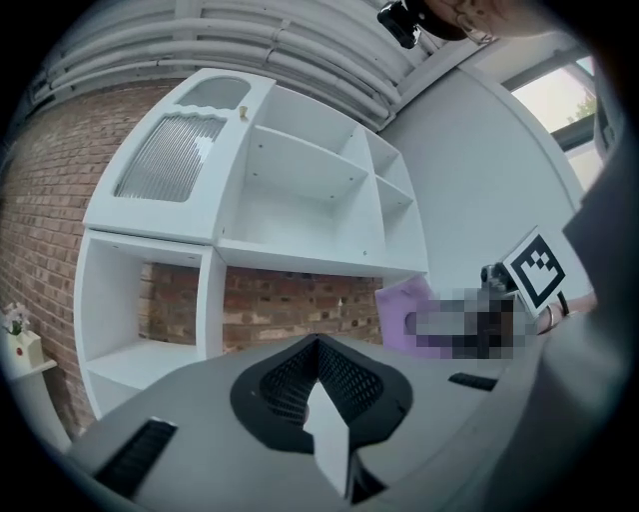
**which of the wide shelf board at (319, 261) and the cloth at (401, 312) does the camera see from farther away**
The wide shelf board.

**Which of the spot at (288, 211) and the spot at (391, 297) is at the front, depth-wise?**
The spot at (391, 297).

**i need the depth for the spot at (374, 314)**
0.784 m.

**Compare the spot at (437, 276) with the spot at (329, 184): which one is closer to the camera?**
The spot at (329, 184).

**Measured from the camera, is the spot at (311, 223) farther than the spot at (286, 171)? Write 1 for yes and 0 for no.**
1

